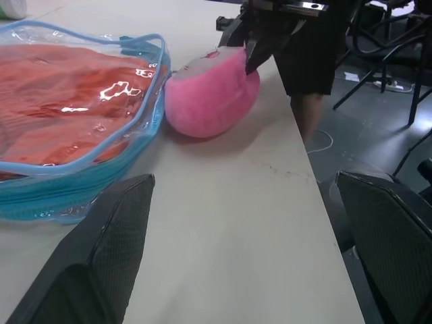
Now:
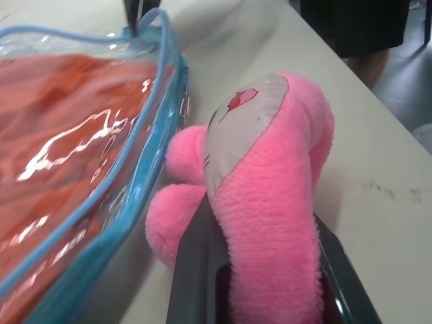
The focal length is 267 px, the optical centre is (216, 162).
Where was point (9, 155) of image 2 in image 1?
[68, 91]
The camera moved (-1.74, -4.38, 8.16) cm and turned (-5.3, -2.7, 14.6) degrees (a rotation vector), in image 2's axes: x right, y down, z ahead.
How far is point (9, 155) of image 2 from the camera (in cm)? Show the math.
In image 1: (68, 91)
Lens distortion: small
Without the rotation = (68, 91) rotated by (5.3, 2.7, -14.6) degrees = (65, 105)
Disparity in x = 65 - 9 = 56 px
Pixels from centre = 65 - 216 = -151 px
Depth = (focal length * move right - pixels from centre * move ahead) / disparity = (267 * (-1.74) - (-151) * 8.16) / 56 = (-464.58 - (-1232.16)) / 56 = 767.58 / 56 = 13.7 cm
